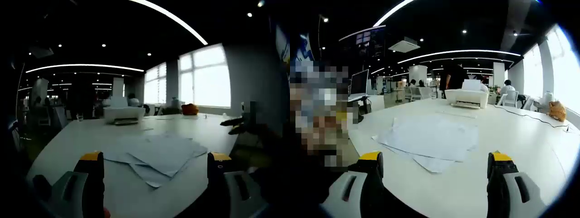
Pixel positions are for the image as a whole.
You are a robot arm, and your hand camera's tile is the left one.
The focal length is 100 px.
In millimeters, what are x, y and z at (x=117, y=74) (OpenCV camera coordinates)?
(-2089, -2028, 4997)

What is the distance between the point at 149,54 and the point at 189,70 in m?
1.456

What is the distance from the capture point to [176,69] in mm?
3164

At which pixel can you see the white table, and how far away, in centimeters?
(81, 136), 43.6 centimeters

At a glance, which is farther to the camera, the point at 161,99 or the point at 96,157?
the point at 161,99

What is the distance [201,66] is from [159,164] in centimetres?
290.6

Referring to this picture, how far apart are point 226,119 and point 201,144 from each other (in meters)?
1.046

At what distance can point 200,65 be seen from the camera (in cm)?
239.1

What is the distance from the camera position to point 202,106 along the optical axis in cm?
241.7

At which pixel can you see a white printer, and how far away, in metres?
(123, 113), 0.912 metres

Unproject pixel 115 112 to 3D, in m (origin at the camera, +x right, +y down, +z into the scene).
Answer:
(-0.362, 0.033, 0.853)

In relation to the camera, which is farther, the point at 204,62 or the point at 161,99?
the point at 161,99

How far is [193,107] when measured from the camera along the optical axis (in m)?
1.656

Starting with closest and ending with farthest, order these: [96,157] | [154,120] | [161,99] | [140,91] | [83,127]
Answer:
1. [96,157]
2. [83,127]
3. [154,120]
4. [161,99]
5. [140,91]

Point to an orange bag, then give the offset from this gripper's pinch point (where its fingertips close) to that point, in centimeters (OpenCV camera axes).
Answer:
(190, 109), offset (68.1, -5.3, 154.4)

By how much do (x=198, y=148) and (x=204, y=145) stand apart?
0.058 m

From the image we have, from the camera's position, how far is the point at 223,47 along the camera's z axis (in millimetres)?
1636

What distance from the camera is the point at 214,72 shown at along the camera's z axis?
206.3 cm

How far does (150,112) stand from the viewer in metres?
3.875

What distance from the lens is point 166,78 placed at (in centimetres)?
365.8
